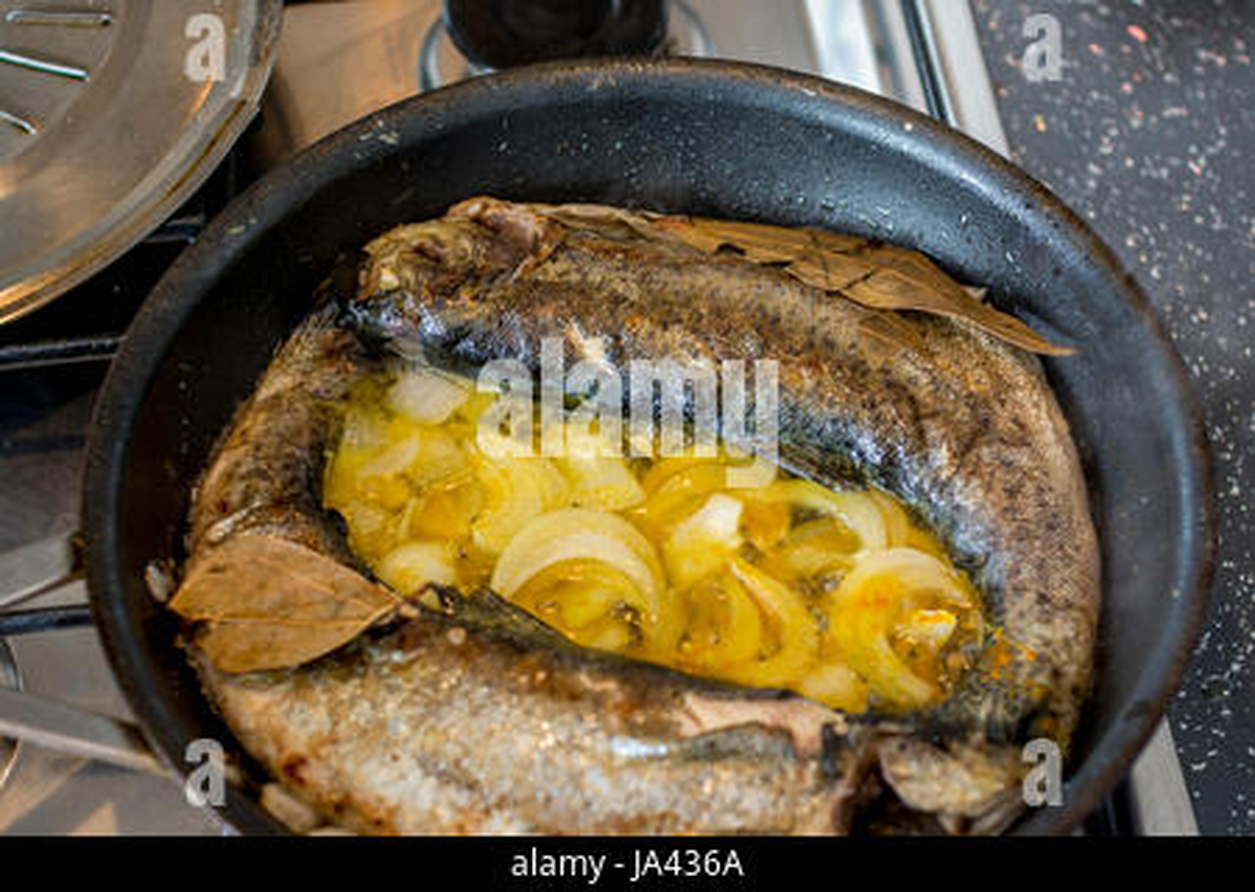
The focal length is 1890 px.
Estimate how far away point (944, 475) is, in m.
0.486
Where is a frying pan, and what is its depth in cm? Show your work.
Pixel: (662, 171)
Edges: (143, 313), (1172, 355)
Span in pixels = √((1172 - 143)² + (355 - 313)²) = 1030 px
True span ≈ 27.3 cm
Distance = focal length · true span / span in pixels = 1890 · 27.3 / 1030 = 50.1 cm
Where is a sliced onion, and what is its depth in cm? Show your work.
Pixel: (595, 547)
Edges: (520, 531), (679, 606)
Span in pixels = √((679 - 520)² + (606 - 531)²) = 176 px
True span ≈ 4.5 cm
Distance = focal length · true span / span in pixels = 1890 · 4.5 / 176 = 48.3 cm
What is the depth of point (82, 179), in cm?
53.5
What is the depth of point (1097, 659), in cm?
47.3
